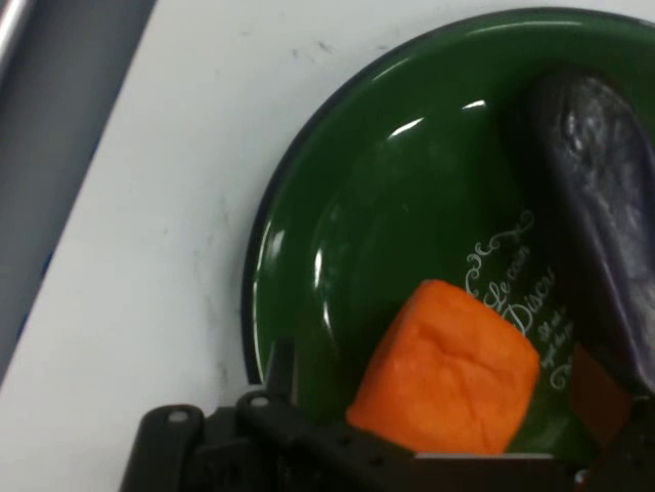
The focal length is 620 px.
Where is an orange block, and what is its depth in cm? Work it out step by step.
Position in the image: (451, 378)
Edge pixels: (379, 344), (525, 413)
Span in pixels = √((525 - 379)² + (413 - 344)²) = 161 px
True span ≈ 5.4 cm
Distance = focal length · true span / span in pixels = 620 · 5.4 / 161 = 20.8 cm
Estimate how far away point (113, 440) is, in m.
0.24
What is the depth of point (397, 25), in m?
0.27
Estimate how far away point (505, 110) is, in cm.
25.0
